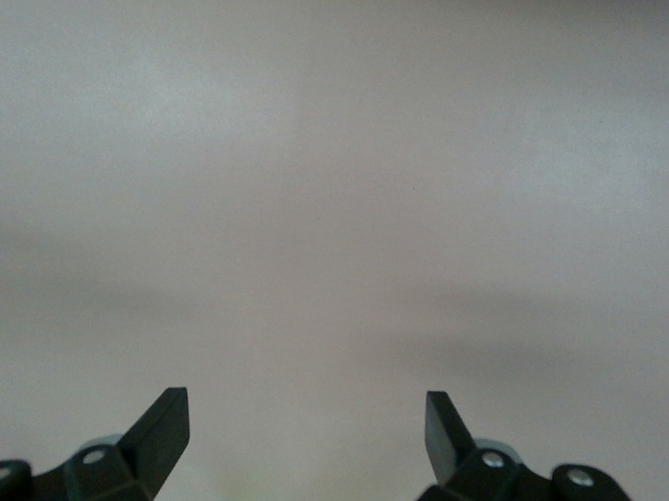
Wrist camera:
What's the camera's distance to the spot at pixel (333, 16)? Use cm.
47.9 centimeters
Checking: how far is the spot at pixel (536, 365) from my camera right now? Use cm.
55.1 centimeters
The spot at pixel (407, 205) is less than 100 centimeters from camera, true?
yes
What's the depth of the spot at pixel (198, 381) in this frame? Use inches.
22.7 inches
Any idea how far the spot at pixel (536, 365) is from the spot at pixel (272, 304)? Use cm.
37.1 centimeters
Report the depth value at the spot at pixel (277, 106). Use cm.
50.1 centimeters
